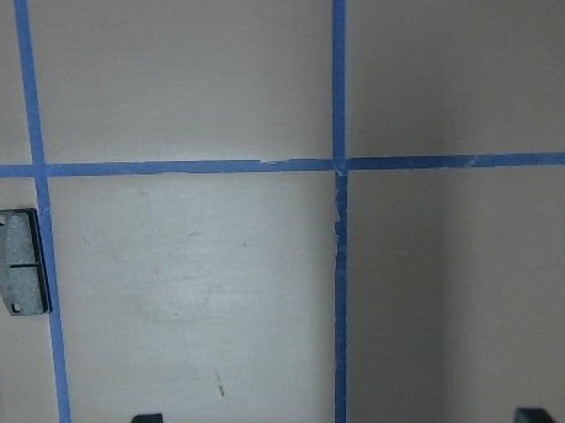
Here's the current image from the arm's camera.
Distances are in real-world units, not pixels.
distance from point (446, 354) to point (330, 295) is roughly 11.2 centimetres
Point (524, 233) and point (372, 11) are 21.5 centimetres apart.
The estimated depth of point (362, 65) from the camera is 44.0 centimetres.
Measured point to point, point (102, 283) and point (362, 65) are 27.6 centimetres apart.
Point (72, 158) lies at roughly 45.9 centimetres from the camera.
